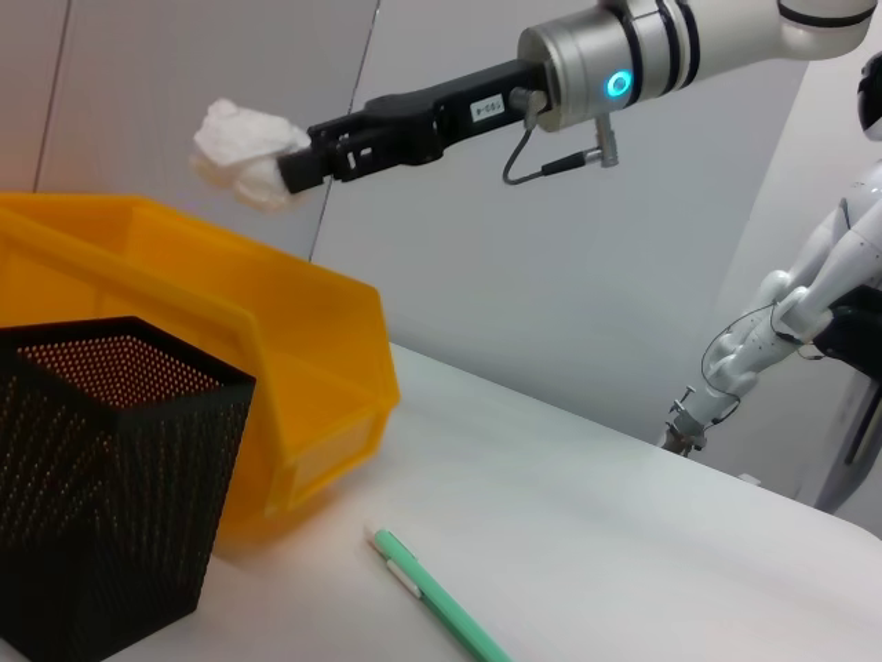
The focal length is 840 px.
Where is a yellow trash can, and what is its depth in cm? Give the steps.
Pixel: (276, 331)
Opposite edges: (79, 194), (345, 472)
Size in pixels = √((345 − 79)² + (472 − 194)²) = 385 px
True size ≈ 23.5 cm
Depth = focal length × true size / size in pixels = 840 × 23.5 / 385 = 51.3 cm
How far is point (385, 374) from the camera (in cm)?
51.2
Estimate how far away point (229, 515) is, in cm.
40.9
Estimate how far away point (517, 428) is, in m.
0.731
